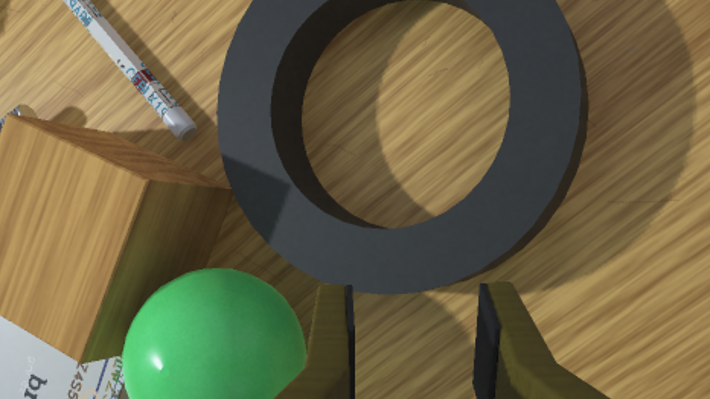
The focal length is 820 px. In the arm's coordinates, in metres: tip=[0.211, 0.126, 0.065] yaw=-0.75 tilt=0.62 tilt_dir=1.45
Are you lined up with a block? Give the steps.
Block: at (83, 233)
Going straight down, the gripper lands at: (517, 295)
Offset right in the image ≈ -0.121 m
Offset up in the image ≈ 0.020 m
Image right, in the arm's axes = (cos(yaw), sin(yaw)) = (cos(-0.75), sin(-0.75)) = (0.732, -0.682)
Image up, in the arm's axes = (-sin(yaw), cos(yaw)) = (0.682, 0.732)
Move = offset right * image right + offset up * image up = -0.121 * (0.732, -0.682) + 0.020 * (0.682, 0.732) = (-0.075, 0.097) m
Target = tip + move = (0.211, 0.126) + (-0.075, 0.097) = (0.136, 0.223) m
Length of the move = sqrt((-0.075)^2 + 0.097^2) = 0.123 m
Lined up (within 0.02 m)? 0.123 >= 0.02, so no
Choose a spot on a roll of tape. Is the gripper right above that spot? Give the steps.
Roll of tape: at (300, 38)
Going straight down, the gripper lands at: (517, 295)
Offset right in the image ≈ -0.064 m
Offset up in the image ≈ 0.083 m
Image right, in the arm's axes = (cos(yaw), sin(yaw)) = (cos(-0.75), sin(-0.75)) = (0.732, -0.682)
Image up, in the arm's axes = (-sin(yaw), cos(yaw)) = (0.682, 0.732)
Move = offset right * image right + offset up * image up = -0.064 * (0.732, -0.682) + 0.083 * (0.682, 0.732) = (0.010, 0.104) m
Target = tip + move = (0.211, 0.126) + (0.010, 0.104) = (0.221, 0.230) m
Length of the move = sqrt(0.010^2 + 0.104^2) = 0.104 m
Lined up (within 0.02 m)? 0.104 >= 0.02, so no
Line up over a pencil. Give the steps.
Pencil: at (115, 46)
Going straight down, the gripper lands at: (517, 295)
Offset right in the image ≈ -0.144 m
Offset up in the image ≈ 0.090 m
Image right, in the arm's axes = (cos(yaw), sin(yaw)) = (cos(-0.75), sin(-0.75)) = (0.732, -0.682)
Image up, in the arm's axes = (-sin(yaw), cos(yaw)) = (0.682, 0.732)
Move = offset right * image right + offset up * image up = -0.144 * (0.732, -0.682) + 0.090 * (0.682, 0.732) = (-0.044, 0.164) m
Target = tip + move = (0.211, 0.126) + (-0.044, 0.164) = (0.167, 0.290) m
Length of the move = sqrt((-0.044)^2 + 0.164^2) = 0.170 m
Lined up to begin with (within 0.02 m)? 0.170 >= 0.02, so no
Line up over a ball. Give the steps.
Ball: at (209, 357)
Going straight down, the gripper lands at: (517, 295)
Offset right in the image ≈ -0.076 m
Offset up in the image ≈ -0.015 m
Image right, in the arm's axes = (cos(yaw), sin(yaw)) = (cos(-0.75), sin(-0.75)) = (0.732, -0.682)
Image up, in the arm's axes = (-sin(yaw), cos(yaw)) = (0.682, 0.732)
Move = offset right * image right + offset up * image up = -0.076 * (0.732, -0.682) + (-0.015) * (0.682, 0.732) = (-0.066, 0.041) m
Target = tip + move = (0.211, 0.126) + (-0.066, 0.041) = (0.145, 0.167) m
Length of the move = sqrt((-0.066)^2 + 0.041^2) = 0.078 m
Lined up to begin with (within 0.02 m)? 0.078 >= 0.02, so no
